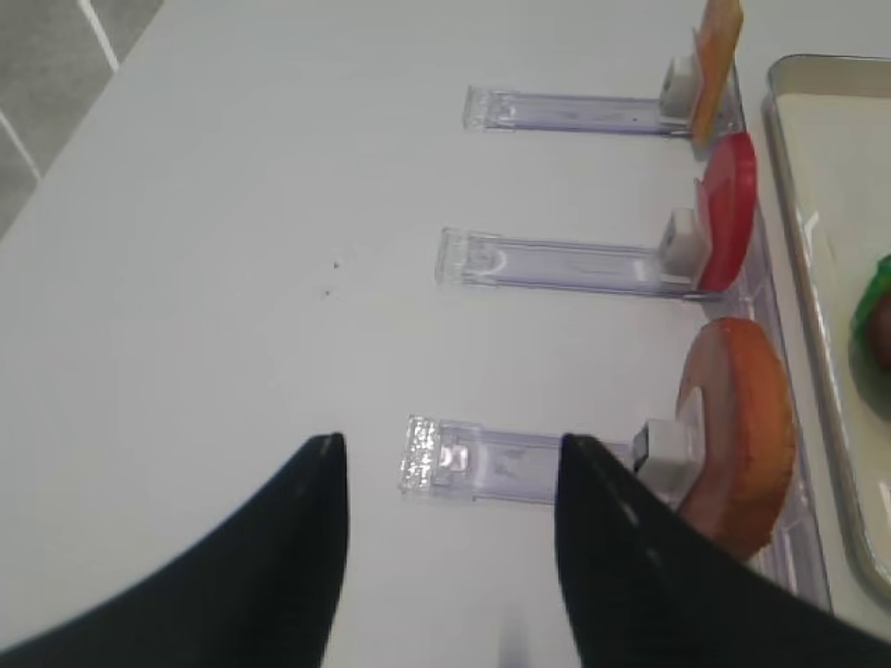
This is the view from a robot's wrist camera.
The distance between the lens and the tomato slice at pixel (728, 208) is 33.7 centimeters.
To face the upright cheese slice at pixel (717, 42) head-on, the hand should translate 16.2 centimeters to the right and 6.5 centimeters up.
Relative to the end effector, the tomato slice at pixel (728, 208) falls on the right.
Along the tool axis, the upright cheese slice at pixel (717, 42) sits beyond the tool tip by 32.9 centimeters.
